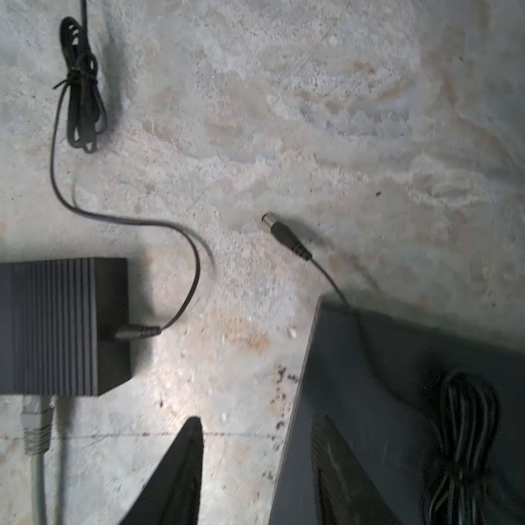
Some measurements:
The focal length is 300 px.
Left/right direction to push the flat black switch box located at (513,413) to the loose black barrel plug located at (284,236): left.
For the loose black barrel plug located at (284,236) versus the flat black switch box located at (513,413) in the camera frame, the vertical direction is up.
